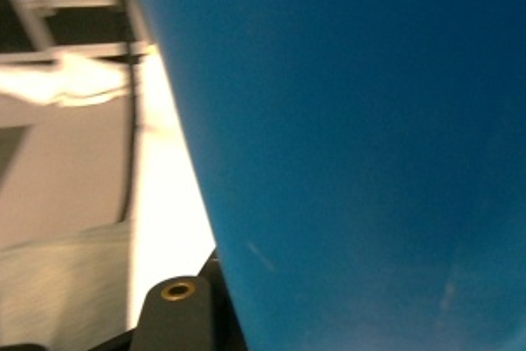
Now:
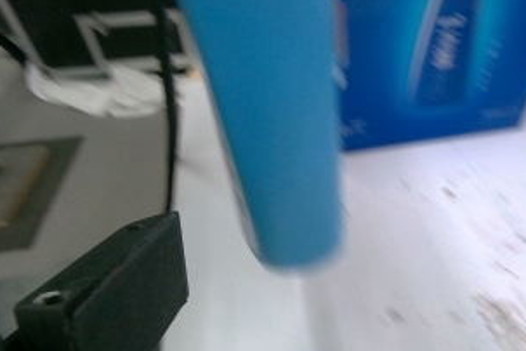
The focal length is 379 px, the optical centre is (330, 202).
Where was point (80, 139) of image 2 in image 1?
[25, 129]
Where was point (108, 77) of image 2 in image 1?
[54, 63]
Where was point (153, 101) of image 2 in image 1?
[111, 88]
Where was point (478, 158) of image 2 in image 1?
hidden
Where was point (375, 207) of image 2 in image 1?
hidden
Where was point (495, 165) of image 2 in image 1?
hidden
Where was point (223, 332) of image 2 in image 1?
hidden
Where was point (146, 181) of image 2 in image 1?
[102, 172]
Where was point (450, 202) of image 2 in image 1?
hidden
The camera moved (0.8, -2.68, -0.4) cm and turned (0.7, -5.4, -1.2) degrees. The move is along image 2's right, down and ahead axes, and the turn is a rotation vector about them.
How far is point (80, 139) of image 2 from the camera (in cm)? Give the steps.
In image 1: (25, 129)
Lens distortion: small
With the camera's turn undone = (25, 129) rotated by (-0.7, 5.4, 1.2) degrees = (82, 133)
Shift in y = 133 - 139 = -6 px, too small to triangulate
Estimated depth ≈ 148.9 cm
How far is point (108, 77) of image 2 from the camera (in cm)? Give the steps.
In image 1: (54, 63)
Lens distortion: small
With the camera's turn undone = (54, 63) rotated by (-0.7, 5.4, 1.2) degrees = (109, 71)
Shift in y = 71 - 77 = -6 px, too small to triangulate
Estimated depth ≈ 165.5 cm
